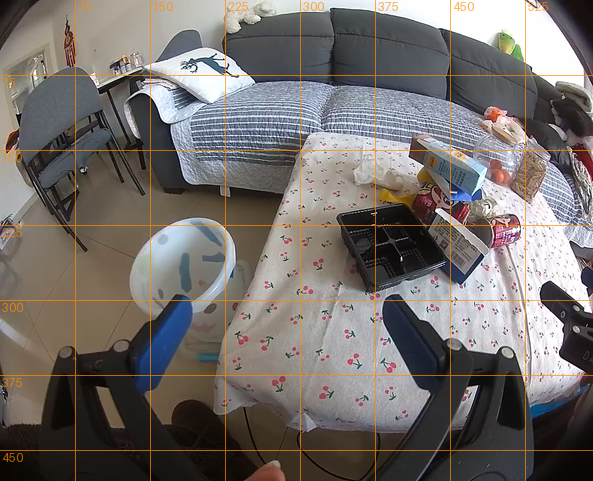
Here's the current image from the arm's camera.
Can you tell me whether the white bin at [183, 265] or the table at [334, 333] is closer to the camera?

The table.

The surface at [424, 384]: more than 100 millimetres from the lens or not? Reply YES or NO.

NO.

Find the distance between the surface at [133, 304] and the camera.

Approximately 597 millimetres.

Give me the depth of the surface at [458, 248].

Approximately 225 millimetres.

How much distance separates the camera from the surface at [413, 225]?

Approximately 286 millimetres.

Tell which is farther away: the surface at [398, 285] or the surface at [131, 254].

The surface at [131, 254].

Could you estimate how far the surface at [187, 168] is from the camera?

Approximately 803 millimetres.

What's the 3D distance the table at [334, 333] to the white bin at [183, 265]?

Approximately 339 millimetres.

